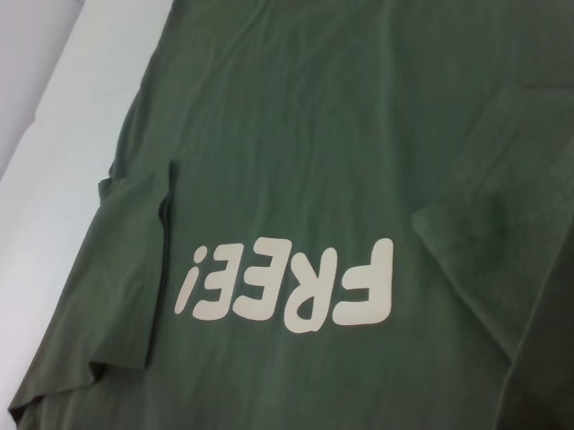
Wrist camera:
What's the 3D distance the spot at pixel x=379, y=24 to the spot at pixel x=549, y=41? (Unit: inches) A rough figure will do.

5 inches

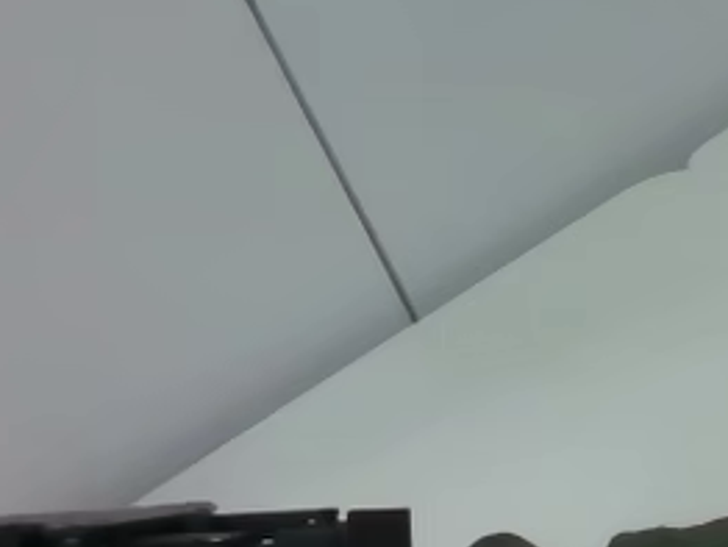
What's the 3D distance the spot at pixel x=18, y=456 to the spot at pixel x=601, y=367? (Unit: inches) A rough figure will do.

11 inches

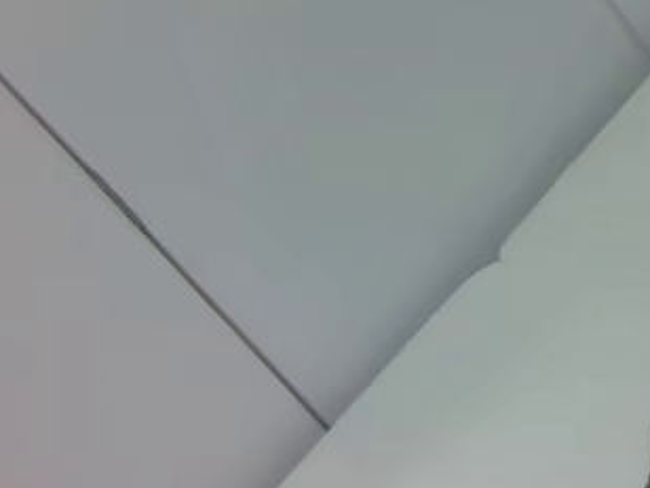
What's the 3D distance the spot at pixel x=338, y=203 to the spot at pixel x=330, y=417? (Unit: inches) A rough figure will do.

6 inches

